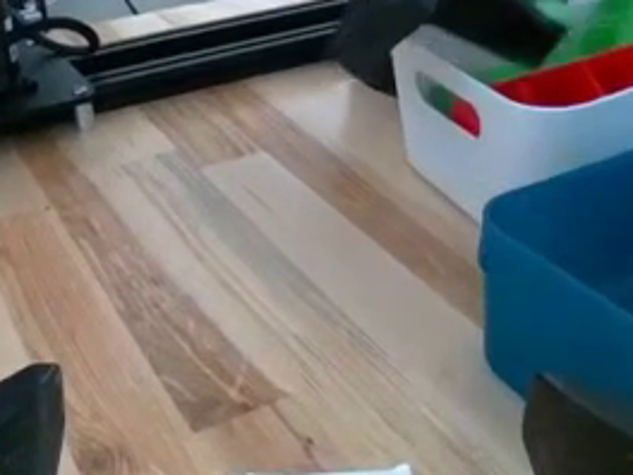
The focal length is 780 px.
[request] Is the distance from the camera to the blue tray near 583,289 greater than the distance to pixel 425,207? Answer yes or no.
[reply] No
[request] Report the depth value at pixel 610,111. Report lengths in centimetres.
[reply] Roughly 33.6 centimetres.
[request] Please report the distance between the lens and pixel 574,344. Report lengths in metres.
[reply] The camera is 0.268 metres from pixel 574,344.
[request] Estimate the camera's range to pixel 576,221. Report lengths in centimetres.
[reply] About 32.7 centimetres from the camera.
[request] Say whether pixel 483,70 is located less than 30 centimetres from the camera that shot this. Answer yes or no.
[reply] No
